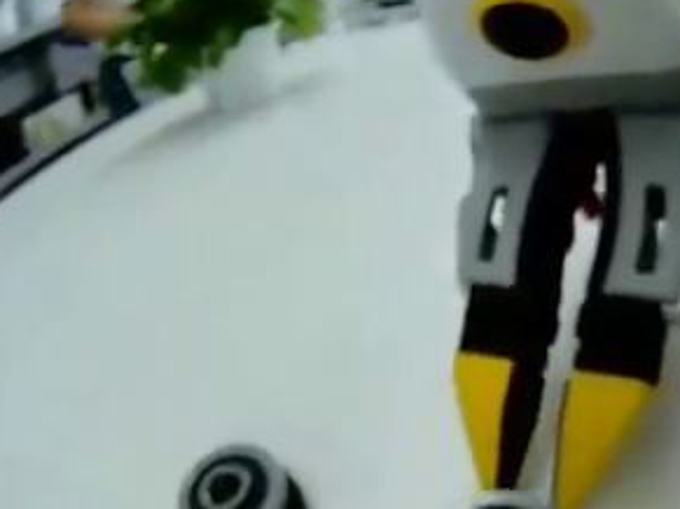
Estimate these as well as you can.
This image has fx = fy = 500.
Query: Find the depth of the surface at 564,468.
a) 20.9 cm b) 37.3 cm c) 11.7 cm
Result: c
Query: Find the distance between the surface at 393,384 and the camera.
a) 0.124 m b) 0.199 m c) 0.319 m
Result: b
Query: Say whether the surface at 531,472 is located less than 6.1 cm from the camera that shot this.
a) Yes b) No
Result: b
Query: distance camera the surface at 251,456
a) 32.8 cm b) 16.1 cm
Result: b
